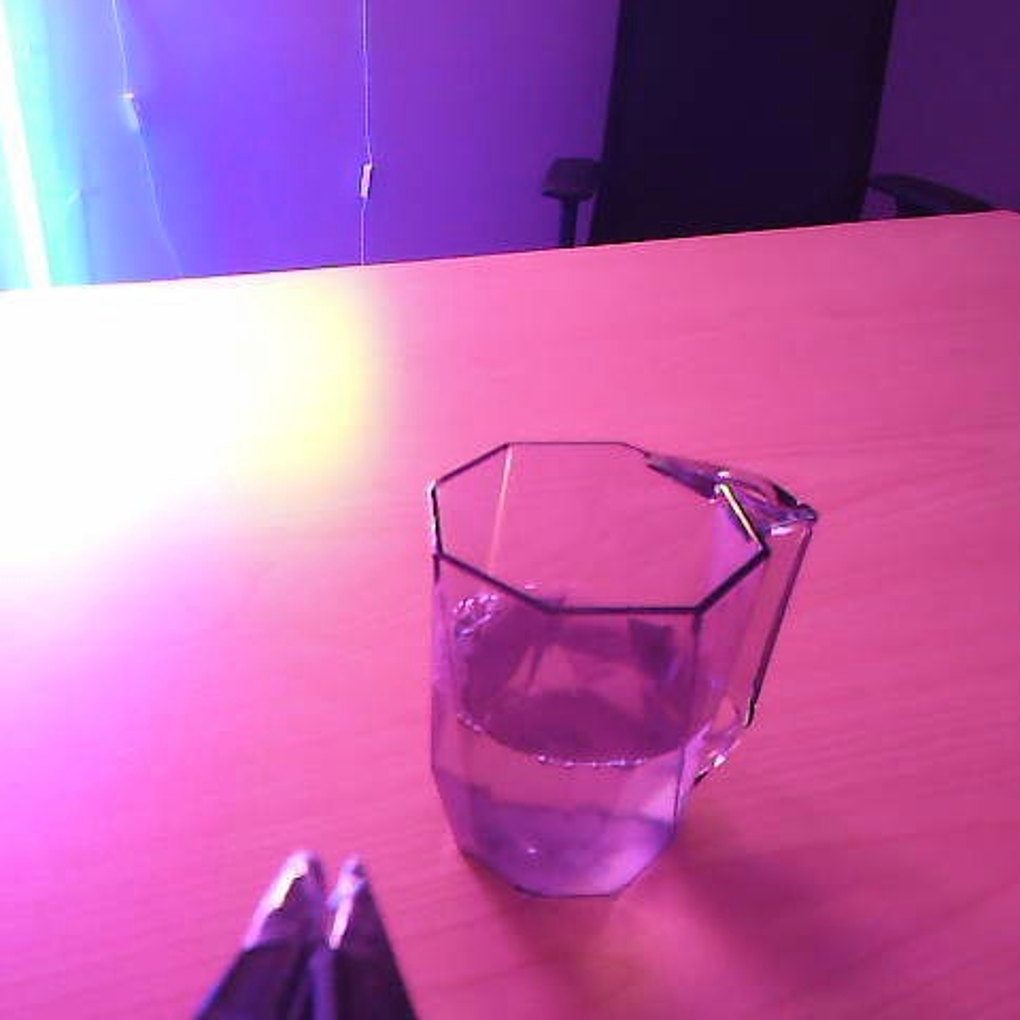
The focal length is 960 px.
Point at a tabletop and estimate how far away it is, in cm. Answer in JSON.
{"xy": [47, 532], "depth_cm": 41.1}
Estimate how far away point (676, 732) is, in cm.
22.2
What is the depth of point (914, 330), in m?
0.633
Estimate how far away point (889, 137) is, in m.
2.000
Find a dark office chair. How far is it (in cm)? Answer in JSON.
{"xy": [746, 107], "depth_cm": 165.5}
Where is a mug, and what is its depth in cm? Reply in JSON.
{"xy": [589, 659], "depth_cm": 20.5}
